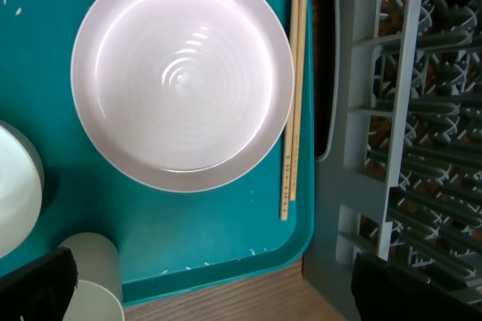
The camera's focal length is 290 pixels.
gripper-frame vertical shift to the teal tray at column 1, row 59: up: 5 centimeters
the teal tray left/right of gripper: left
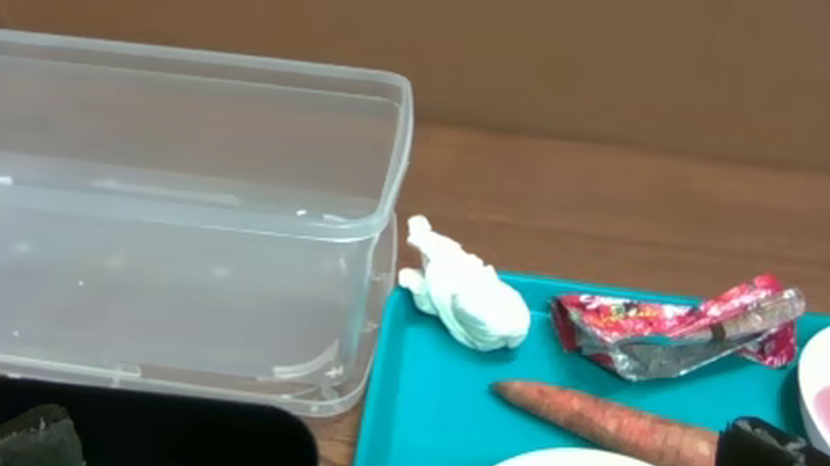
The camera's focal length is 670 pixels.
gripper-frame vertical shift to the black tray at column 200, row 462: down: 14 centimeters
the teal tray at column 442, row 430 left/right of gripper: right
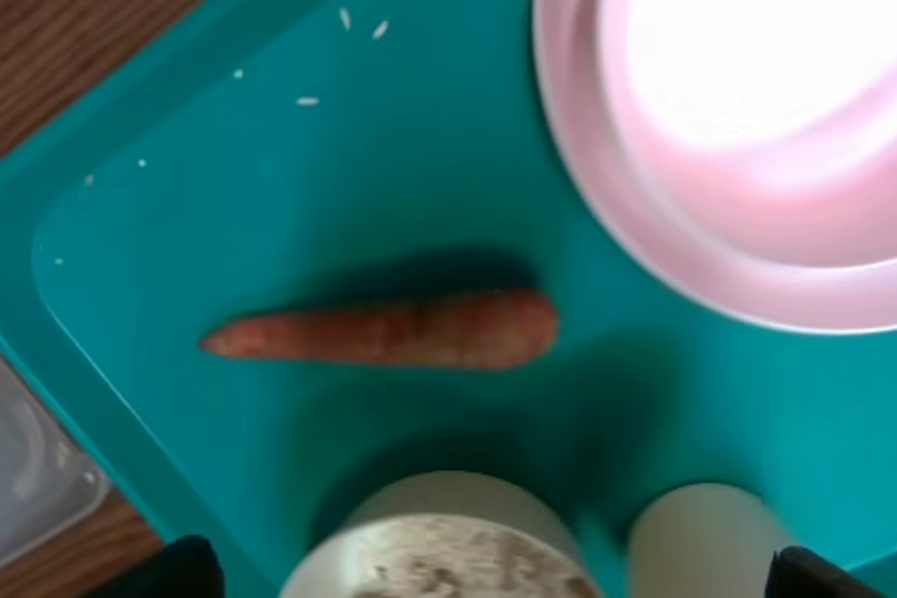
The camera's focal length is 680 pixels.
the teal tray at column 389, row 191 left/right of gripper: left
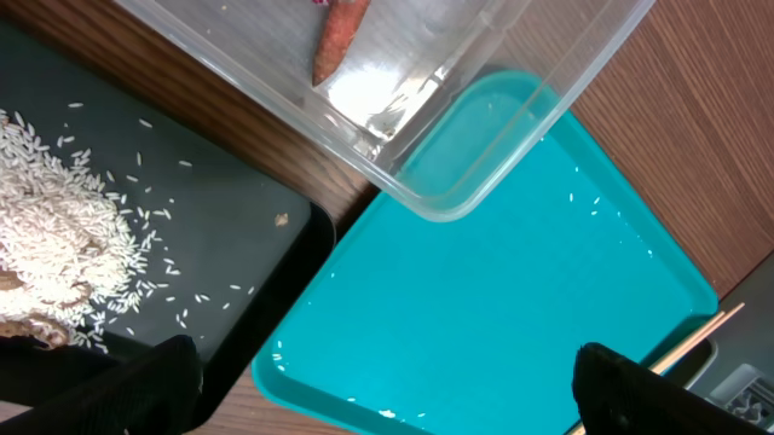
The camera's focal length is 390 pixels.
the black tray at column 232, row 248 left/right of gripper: left
